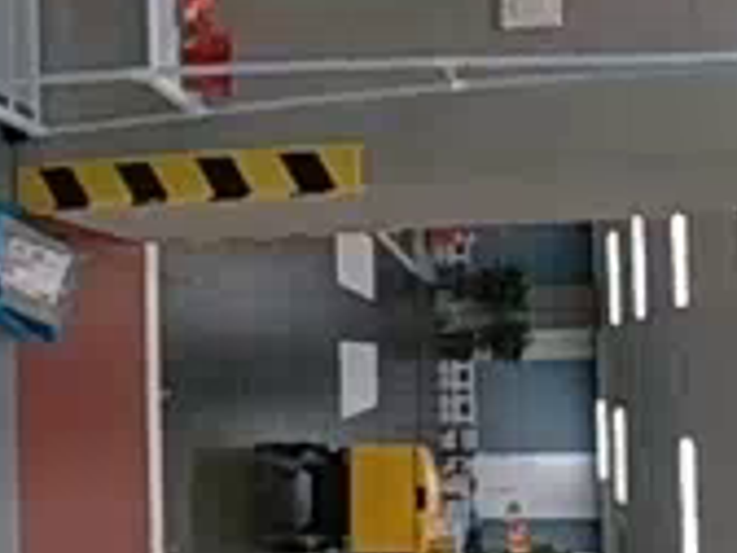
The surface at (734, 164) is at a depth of 2.05 m.
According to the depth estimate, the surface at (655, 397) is 9.44 m from the camera.
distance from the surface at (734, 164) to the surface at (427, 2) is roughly 0.72 m
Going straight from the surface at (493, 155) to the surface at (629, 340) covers 7.96 m.
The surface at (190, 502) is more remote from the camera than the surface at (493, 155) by 1.39 m.
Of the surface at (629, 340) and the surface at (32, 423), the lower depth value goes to the surface at (32, 423).
